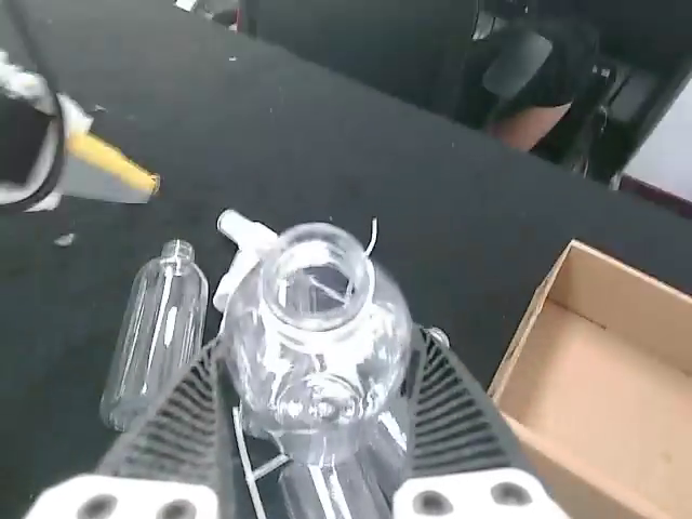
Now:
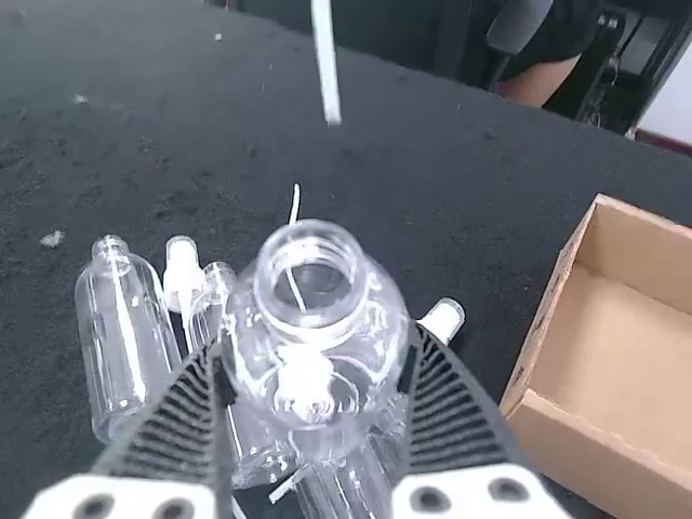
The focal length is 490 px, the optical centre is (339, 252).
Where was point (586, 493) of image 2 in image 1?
hidden
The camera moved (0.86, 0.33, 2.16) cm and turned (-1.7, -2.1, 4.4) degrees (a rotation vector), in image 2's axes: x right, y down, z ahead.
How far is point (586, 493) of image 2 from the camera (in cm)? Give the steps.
In image 1: hidden, so can't triangulate
Depth by eye ≈ 20.8 cm
